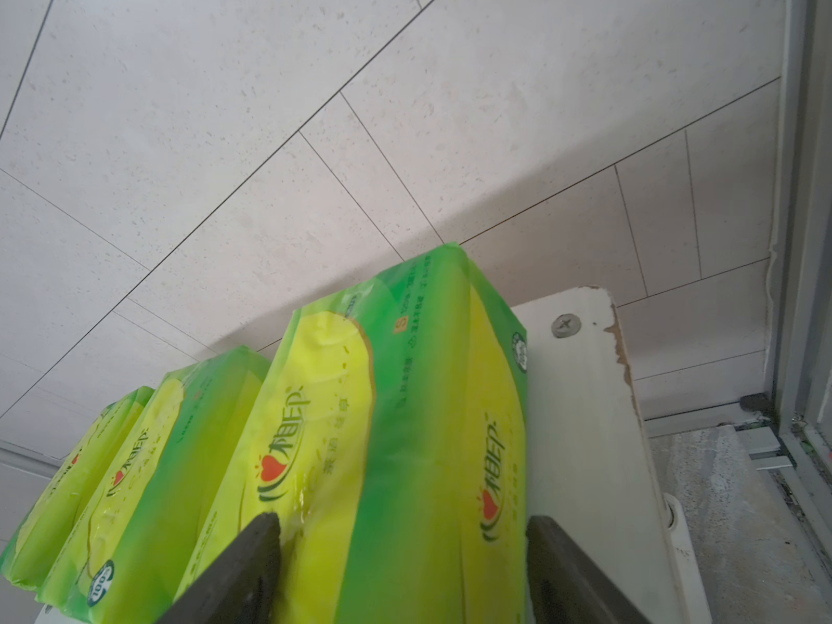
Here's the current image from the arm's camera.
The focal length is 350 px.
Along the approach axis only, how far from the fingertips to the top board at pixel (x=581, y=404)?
4.5 centimetres
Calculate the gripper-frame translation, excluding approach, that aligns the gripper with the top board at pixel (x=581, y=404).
6.8 centimetres right / 0.5 centimetres up
